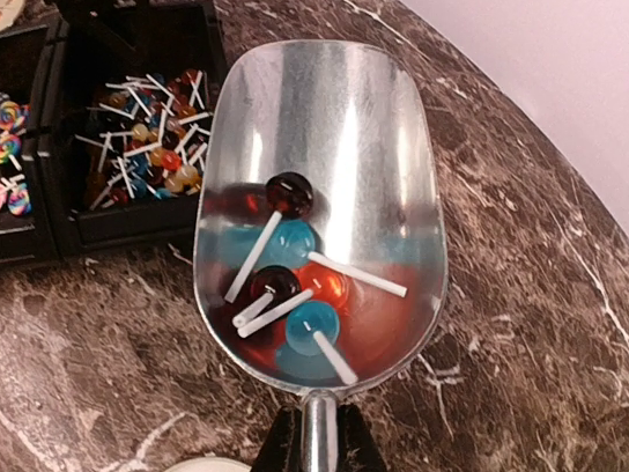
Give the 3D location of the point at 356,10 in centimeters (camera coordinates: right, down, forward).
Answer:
(5.7, -30.2, 47.2)

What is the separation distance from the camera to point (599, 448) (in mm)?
276

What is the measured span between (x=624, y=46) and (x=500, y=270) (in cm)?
33.4

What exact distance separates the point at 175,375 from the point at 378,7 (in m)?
0.520

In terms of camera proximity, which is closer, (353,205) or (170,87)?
(353,205)

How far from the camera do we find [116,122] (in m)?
0.273

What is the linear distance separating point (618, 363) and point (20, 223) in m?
0.538

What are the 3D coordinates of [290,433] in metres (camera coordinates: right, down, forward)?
(-0.005, 0.042, 0.077)

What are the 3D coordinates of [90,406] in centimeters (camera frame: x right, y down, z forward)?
(-13.8, 10.7, 20.4)

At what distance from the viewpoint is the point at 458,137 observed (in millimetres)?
402

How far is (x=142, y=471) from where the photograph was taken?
196 mm

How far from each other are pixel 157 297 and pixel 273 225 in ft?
0.554

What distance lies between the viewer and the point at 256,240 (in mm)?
110

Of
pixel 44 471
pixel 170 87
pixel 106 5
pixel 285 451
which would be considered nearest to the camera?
pixel 285 451

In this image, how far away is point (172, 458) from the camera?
0.673 feet

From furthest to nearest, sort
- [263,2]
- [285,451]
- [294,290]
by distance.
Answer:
1. [263,2]
2. [294,290]
3. [285,451]

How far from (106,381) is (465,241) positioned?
0.305 meters

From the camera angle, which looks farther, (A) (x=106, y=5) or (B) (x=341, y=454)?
(A) (x=106, y=5)

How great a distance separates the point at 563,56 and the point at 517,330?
1.202 feet

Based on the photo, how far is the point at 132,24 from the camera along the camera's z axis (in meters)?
0.244

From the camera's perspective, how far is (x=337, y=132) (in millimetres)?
122

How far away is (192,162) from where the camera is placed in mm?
265

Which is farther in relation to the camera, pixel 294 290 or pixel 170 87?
pixel 170 87
